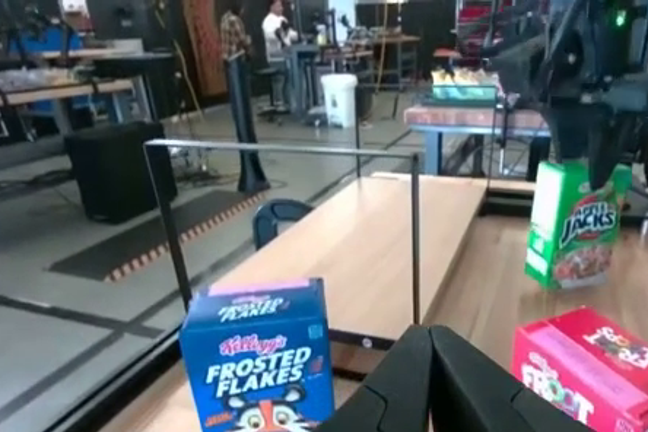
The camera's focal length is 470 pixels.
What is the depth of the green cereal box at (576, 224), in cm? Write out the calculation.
Real size ~ 8.7 cm
Edge pixels: (532, 218), (618, 231)
Apparent size = sqrt((618 - 532)**2 + (231 - 218)**2) = 87 px
Distance from the camera = focal length * real size / apparent size = 470 * 8.7 / 87 = 47.0 cm
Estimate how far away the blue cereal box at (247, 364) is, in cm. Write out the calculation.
Real size ~ 7.1 cm
Edge pixels: (186, 369), (329, 358)
Apparent size = sqrt((329 - 186)**2 + (369 - 358)**2) = 143 px
Distance from the camera = focal length * real size / apparent size = 470 * 7.1 / 143 = 23.3 cm
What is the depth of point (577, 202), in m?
0.438
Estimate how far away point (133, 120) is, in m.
3.541
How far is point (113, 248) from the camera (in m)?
2.749
